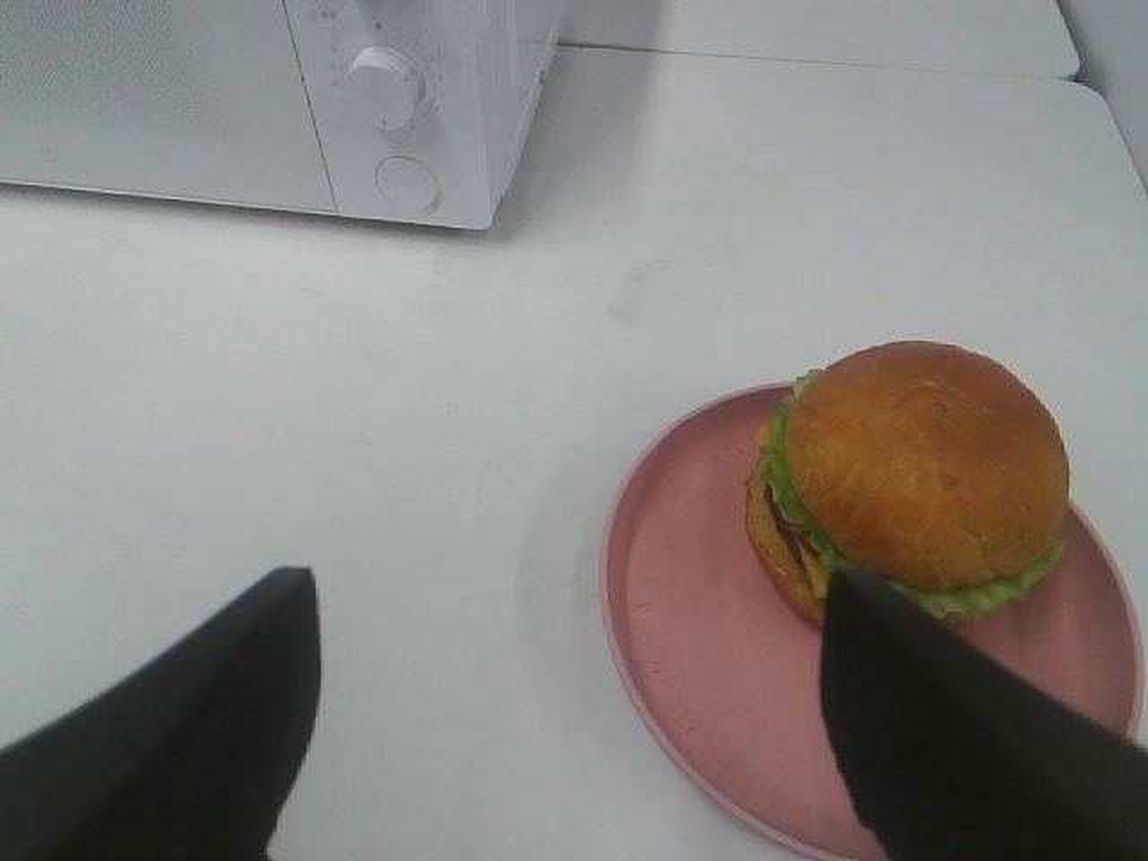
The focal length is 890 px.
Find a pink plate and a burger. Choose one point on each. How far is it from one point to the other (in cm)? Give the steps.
Pink plate: at (714, 655), depth ≈ 36.3 cm
Burger: at (915, 465), depth ≈ 30.9 cm
Offset in the image plane ≈ 10.1 cm
Depth offset = 36.3 - 30.9 = 5.4 cm
Total distance = sqrt(offset in the image plane^2 + depth offset^2) = sqrt(10.1^2 + 5.4^2) = 11.5 cm
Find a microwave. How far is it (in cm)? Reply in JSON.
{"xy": [356, 108], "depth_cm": 45.4}
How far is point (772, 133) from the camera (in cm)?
61.5
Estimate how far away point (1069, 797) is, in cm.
7.0
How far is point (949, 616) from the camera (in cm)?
33.6
